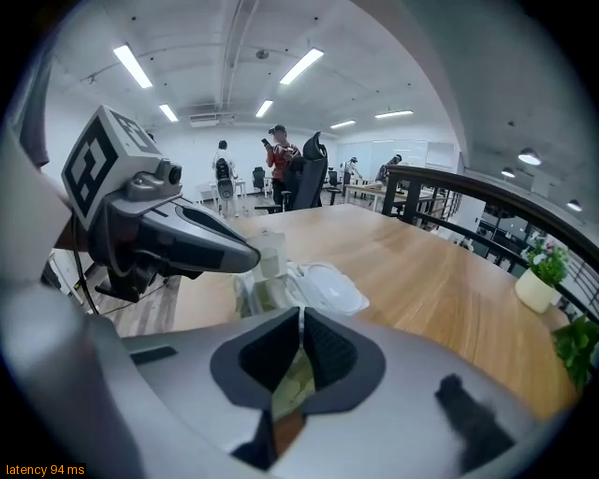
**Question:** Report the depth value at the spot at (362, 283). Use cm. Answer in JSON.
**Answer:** {"result_cm": 25.3}

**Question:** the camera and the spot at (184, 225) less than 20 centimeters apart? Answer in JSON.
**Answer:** {"result": true}

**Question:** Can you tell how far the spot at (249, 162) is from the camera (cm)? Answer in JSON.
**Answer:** {"result_cm": 486.3}

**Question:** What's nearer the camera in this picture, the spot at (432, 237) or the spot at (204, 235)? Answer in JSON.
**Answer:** {"result": "spot at (204, 235)"}

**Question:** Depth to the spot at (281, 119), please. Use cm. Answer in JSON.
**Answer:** {"result_cm": 441.0}

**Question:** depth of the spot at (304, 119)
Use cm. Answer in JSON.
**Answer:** {"result_cm": 462.7}

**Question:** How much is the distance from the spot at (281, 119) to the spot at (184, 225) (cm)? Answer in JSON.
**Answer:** {"result_cm": 633.8}

